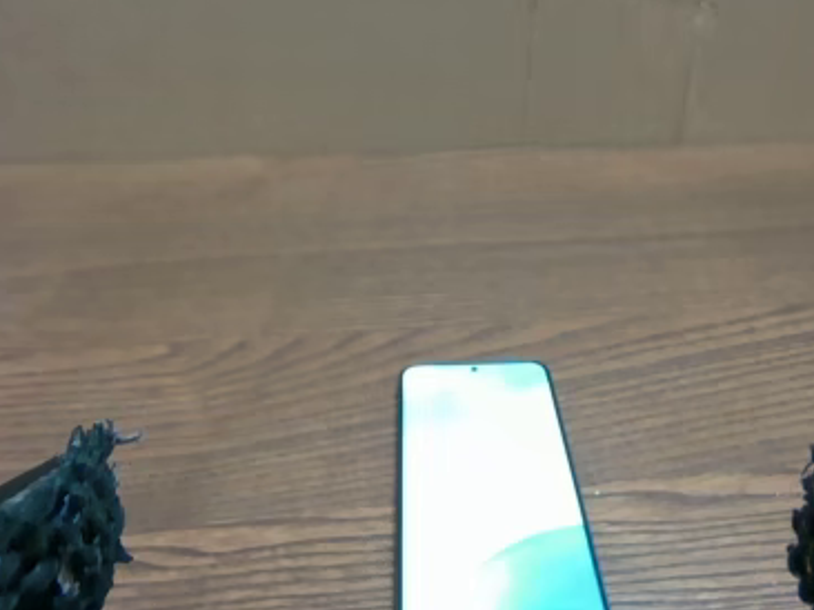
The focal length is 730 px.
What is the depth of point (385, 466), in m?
0.319
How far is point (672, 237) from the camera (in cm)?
50.9
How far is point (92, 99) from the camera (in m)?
0.567
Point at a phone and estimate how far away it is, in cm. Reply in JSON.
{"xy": [501, 575], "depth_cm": 26.4}
